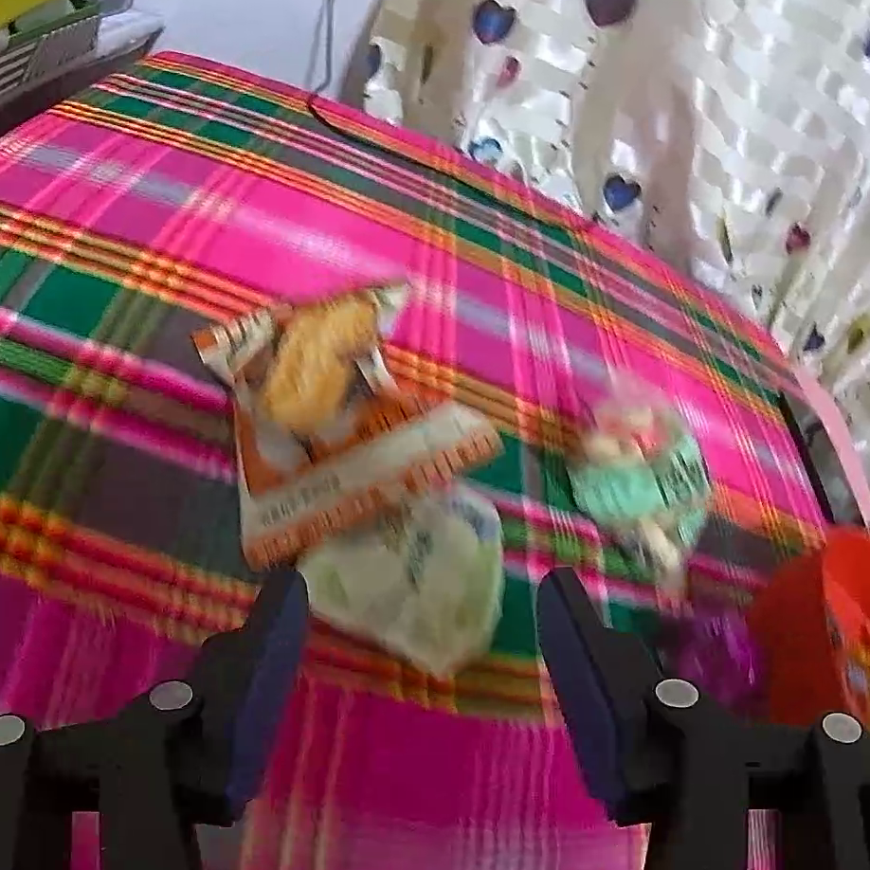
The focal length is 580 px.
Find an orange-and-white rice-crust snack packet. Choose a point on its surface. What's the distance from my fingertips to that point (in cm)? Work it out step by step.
Where the fingertips would meet: at (415, 586), depth ≈ 13.1 cm
Orange-and-white rice-crust snack packet: at (334, 445), depth ≈ 17.8 cm
Forward = object depth − fingertip depth = 17.8 − 13.1 = 4.7 cm
Right of the fingertips ≈ -2.5 cm
Down from the fingertips ≈ -3.1 cm
Straight-line distance = √(forward² + right² + down²) = √(4.7² + (-2.5)² + (-3.1)²) = 6.2 cm
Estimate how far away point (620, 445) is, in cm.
24.0
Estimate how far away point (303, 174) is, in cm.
35.6
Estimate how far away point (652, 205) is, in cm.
59.6
